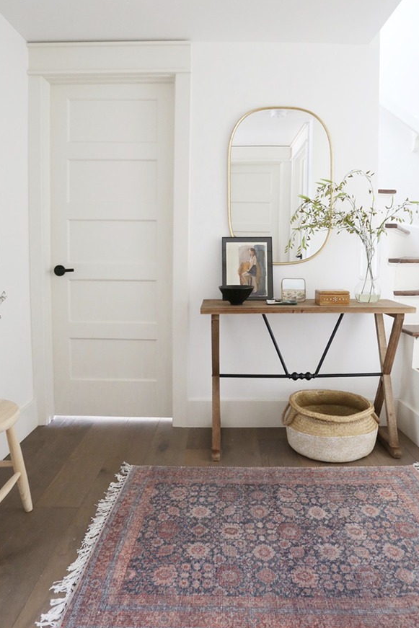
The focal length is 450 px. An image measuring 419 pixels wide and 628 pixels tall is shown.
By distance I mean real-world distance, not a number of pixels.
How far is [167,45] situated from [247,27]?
47 cm

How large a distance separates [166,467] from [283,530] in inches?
28.3

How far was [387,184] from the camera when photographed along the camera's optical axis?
3.73 m

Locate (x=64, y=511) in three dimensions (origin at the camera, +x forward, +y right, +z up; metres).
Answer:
(1.95, -0.60, -0.81)

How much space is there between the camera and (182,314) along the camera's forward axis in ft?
8.87

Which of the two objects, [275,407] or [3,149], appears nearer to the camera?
[3,149]

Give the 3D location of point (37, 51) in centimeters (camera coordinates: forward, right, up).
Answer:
(252, -100, 153)

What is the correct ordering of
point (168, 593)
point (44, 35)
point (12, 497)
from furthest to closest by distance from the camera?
point (44, 35) > point (12, 497) > point (168, 593)

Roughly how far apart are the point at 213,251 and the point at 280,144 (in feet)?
2.44

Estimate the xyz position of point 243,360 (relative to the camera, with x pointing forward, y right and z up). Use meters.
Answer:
(2.78, 0.21, -0.28)

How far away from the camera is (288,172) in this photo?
2582 millimetres

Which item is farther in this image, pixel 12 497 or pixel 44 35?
pixel 44 35

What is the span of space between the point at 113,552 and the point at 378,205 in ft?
7.67

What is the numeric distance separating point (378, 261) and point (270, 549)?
172cm

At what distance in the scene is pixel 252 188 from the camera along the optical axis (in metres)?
2.59

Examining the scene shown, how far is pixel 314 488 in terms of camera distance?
2075mm

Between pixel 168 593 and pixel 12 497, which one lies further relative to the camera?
pixel 12 497

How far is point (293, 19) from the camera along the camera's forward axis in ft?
7.41

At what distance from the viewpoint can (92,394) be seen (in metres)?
2.92

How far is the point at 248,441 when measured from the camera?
2.62 metres

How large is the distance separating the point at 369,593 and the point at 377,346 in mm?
1558

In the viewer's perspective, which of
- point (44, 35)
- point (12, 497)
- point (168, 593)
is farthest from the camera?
point (44, 35)

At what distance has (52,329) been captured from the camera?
113 inches
